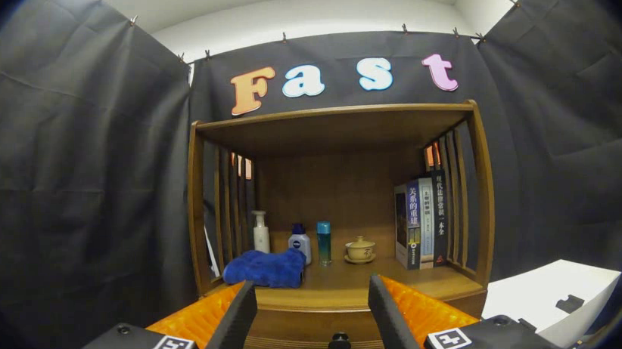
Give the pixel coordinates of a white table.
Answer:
(550, 298)

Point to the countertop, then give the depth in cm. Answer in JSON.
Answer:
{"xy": [349, 279], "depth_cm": 54.2}

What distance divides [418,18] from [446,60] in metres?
0.703

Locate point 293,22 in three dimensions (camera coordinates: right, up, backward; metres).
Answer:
(-0.150, 1.490, -1.725)

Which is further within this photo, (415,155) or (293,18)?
(293,18)

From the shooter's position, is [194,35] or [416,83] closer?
[416,83]

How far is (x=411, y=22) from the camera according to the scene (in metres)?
1.534

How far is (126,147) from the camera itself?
0.891m

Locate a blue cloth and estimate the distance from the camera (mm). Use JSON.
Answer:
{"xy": [266, 269], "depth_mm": 490}

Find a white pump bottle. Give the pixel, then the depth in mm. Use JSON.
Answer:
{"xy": [260, 232], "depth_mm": 708}

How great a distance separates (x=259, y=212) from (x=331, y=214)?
228mm

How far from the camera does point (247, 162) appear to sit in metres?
0.778

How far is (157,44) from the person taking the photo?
3.727ft

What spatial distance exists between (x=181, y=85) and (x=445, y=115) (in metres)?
1.593

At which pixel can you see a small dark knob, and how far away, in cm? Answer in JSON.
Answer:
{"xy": [339, 342], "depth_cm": 31.4}

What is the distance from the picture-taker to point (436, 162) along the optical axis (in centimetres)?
65.0

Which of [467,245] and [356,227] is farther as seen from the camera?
[356,227]

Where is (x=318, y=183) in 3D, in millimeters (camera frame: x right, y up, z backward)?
(23, -35, -798)

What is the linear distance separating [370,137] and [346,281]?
0.411m

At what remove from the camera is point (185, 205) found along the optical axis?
1.229m

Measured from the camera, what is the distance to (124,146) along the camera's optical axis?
879 millimetres

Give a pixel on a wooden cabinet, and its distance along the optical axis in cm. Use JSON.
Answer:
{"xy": [342, 203], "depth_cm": 78.0}

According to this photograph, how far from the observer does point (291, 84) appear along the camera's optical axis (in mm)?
1386
